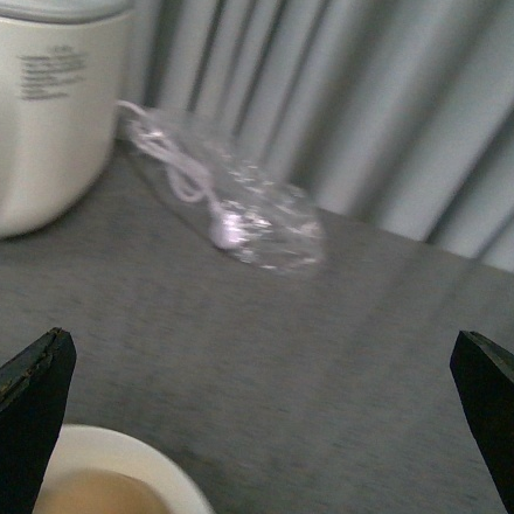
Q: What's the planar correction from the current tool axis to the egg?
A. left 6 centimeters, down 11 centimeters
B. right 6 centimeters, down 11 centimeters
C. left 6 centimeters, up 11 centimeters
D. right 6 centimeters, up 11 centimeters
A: A
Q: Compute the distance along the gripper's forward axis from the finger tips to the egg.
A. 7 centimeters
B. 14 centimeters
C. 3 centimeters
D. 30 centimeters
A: C
